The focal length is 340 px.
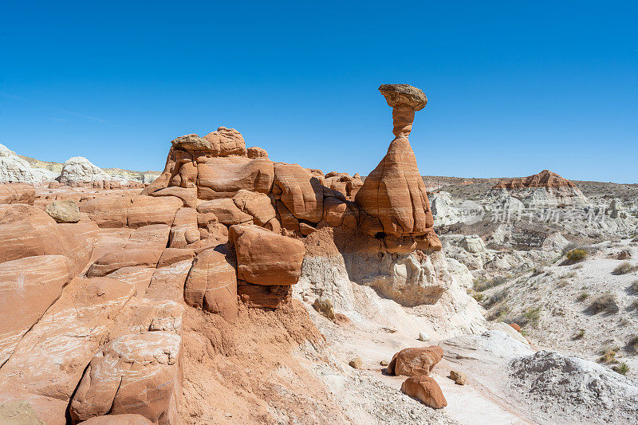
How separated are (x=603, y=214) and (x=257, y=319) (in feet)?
159

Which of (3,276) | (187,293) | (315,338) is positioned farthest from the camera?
(315,338)

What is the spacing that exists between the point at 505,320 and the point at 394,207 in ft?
33.0

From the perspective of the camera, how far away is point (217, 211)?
11523 mm

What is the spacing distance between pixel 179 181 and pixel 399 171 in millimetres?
9214

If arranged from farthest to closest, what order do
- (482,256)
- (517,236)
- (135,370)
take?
(517,236) → (482,256) → (135,370)

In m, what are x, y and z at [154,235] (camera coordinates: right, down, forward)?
(-4.34, 0.61, 9.08)

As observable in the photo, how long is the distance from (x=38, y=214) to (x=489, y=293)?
24695mm

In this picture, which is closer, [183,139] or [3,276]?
[3,276]

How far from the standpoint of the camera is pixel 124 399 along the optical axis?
4020 mm

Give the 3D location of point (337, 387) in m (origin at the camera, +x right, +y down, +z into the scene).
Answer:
(0.37, 3.48, 6.87)

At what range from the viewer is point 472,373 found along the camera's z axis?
10.2 m

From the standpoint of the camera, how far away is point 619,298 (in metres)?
15.7

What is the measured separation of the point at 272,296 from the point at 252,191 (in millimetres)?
7246

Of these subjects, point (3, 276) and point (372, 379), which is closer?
point (3, 276)

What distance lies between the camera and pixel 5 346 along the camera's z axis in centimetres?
470

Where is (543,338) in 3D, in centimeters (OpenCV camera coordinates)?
(1035, 581, 1588)

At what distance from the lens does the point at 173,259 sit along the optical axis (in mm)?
7254

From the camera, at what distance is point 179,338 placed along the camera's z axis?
497cm

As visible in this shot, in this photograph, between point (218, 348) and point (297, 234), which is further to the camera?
point (297, 234)

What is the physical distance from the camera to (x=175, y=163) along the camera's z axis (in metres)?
14.2

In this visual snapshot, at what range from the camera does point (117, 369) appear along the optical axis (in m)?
4.25

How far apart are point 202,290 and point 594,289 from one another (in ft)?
64.3
